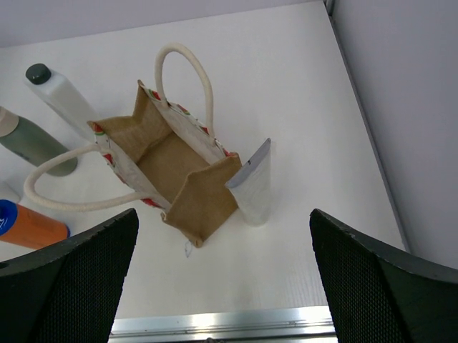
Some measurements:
If the hand keeps moving straight where it points, how far until the fingertips are level with the canvas bag @ (x=167, y=155)?
11.9 inches

Do we move right or left to line up with the orange bottle @ (x=24, y=228)?
left

how much further does the gripper need to advance to be level with the blue cap @ (x=8, y=209)
5.4 inches

Tell me whether the blue cap @ (x=8, y=209) sits left of the fingers. Answer yes or no.
yes

Sideways move to line up with the canvas bag @ (x=167, y=155), please.
left: 4.5 inches

